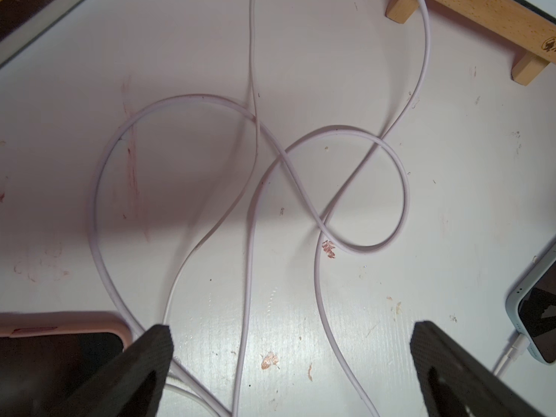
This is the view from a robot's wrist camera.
Operator: Give the horizontal offset in the image from the fingertips to the phone located at x=555, y=298. Tell me briefly.
Robot: Roughly 26.4 cm to the right.
Operator: how far till the fingertips are even with the phone located at x=555, y=298
Tell me briefly.
Robot: 11.8 cm in the pointing direction.
